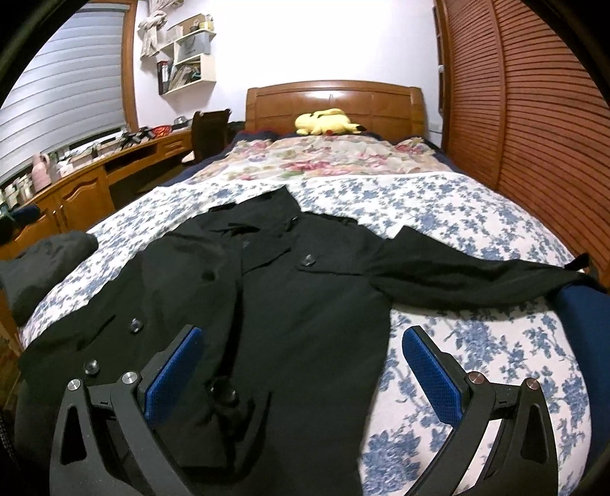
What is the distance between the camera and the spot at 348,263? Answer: 356 mm
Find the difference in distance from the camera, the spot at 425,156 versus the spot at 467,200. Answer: 638 mm
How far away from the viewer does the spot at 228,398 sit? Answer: 175 mm
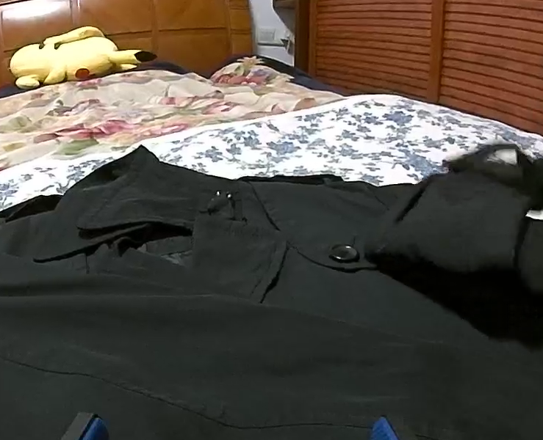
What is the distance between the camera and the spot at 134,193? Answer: 427 mm
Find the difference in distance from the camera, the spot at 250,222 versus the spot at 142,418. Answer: 221 mm
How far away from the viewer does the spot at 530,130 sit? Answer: 843 mm
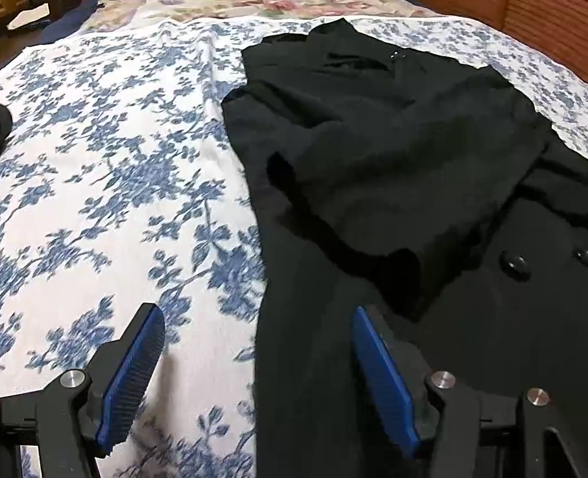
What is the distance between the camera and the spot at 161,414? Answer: 113 mm
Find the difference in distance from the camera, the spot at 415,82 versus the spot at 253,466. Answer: 322 mm
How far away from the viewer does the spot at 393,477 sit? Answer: 98 mm
